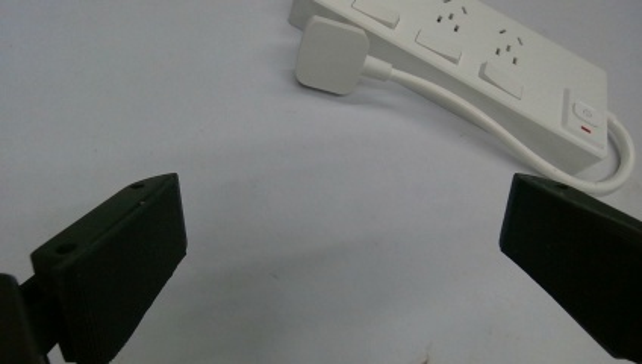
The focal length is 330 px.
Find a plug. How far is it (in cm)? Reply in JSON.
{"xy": [333, 61], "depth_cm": 18.0}
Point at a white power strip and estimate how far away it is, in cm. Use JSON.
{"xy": [447, 41], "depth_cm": 20.4}
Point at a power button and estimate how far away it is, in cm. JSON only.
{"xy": [586, 112], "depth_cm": 20.4}
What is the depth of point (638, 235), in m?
0.063
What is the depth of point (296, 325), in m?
0.139
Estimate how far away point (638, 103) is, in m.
0.268
